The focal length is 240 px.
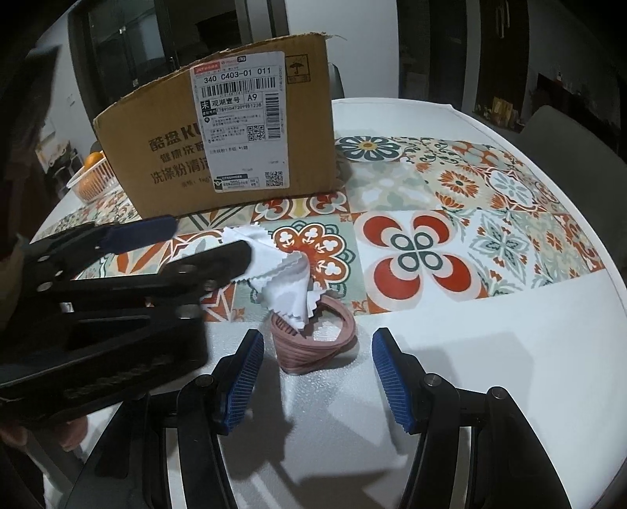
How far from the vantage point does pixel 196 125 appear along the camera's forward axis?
0.157 m

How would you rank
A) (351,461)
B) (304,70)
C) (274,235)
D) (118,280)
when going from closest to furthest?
(118,280) → (351,461) → (304,70) → (274,235)

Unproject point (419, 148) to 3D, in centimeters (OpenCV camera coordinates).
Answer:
(14.6, -17.3, 29.1)

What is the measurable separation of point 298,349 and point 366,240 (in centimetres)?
10.5

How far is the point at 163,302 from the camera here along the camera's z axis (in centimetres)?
7.1

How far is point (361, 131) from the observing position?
338 millimetres

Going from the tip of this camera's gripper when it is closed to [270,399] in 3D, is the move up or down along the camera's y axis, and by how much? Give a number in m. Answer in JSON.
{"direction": "down", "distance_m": 0.036}

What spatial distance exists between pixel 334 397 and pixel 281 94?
207 millimetres

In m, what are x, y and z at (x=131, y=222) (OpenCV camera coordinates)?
(-0.121, -0.031, 0.121)

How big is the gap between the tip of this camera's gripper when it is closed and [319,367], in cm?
1.9

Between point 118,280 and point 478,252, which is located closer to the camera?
point 118,280

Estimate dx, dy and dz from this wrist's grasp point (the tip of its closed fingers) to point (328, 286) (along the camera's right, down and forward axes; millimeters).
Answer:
(7, -25, 34)

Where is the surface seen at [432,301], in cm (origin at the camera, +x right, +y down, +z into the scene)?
(7.7, 2.1, 14.8)

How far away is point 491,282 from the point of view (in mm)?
150

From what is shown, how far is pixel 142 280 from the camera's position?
0.221ft

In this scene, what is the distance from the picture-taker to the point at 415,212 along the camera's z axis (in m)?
0.203

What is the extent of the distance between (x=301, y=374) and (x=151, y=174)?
0.227 meters

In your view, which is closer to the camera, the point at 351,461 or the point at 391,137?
the point at 351,461

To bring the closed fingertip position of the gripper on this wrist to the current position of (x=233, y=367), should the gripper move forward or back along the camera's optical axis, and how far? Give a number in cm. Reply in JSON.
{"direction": "back", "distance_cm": 4.3}

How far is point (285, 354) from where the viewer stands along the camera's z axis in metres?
0.124

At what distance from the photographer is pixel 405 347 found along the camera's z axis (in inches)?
5.16

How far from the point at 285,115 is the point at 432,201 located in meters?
0.157

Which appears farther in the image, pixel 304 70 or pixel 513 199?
pixel 513 199

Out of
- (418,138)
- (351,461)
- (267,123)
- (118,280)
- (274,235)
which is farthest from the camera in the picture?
(418,138)

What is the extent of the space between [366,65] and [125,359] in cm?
150.7

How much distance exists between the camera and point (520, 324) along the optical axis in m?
0.125

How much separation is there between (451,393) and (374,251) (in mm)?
125
